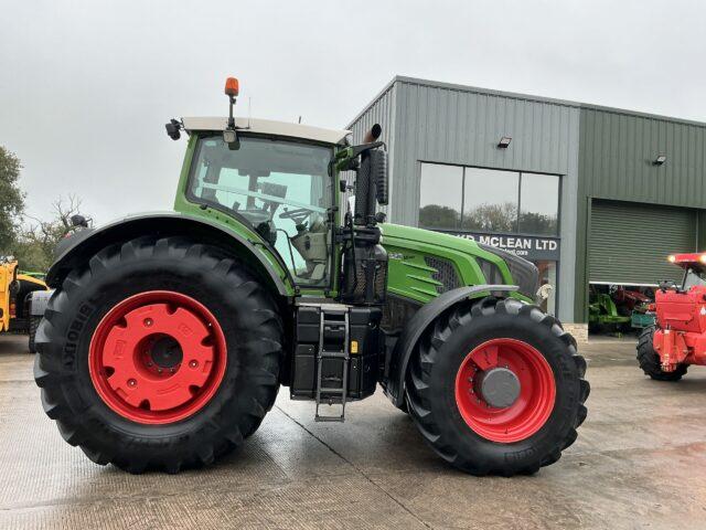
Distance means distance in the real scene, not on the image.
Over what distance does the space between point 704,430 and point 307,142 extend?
464 cm

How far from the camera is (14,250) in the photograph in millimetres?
29156

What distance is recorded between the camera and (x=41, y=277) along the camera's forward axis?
484 inches

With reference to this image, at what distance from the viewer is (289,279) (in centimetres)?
399

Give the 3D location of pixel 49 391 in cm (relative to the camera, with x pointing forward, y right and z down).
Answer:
(342, -188, 78)

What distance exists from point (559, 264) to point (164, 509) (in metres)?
13.3

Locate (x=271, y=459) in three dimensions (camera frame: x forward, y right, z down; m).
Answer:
(3.90, -0.57, 1.37)

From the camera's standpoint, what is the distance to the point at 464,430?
367cm

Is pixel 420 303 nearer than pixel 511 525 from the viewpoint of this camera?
No

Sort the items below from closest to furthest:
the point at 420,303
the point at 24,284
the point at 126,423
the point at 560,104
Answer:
the point at 126,423 → the point at 420,303 → the point at 24,284 → the point at 560,104

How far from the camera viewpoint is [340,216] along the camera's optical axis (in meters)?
4.18

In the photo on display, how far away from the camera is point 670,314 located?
8008 millimetres

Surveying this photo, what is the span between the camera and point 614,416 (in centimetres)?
579

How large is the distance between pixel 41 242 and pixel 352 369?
40074mm

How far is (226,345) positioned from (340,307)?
2.71ft

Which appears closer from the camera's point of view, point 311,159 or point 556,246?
point 311,159

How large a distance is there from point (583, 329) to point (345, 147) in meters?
12.3

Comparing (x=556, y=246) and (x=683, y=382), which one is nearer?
(x=683, y=382)

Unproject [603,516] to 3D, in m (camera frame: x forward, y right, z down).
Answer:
(3.15, 1.43, 1.43)

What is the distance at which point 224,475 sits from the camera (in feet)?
11.7

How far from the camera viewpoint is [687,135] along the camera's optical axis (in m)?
15.7

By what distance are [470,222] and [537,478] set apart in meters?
10.4

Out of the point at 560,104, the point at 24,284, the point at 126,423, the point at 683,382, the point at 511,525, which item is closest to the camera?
the point at 511,525
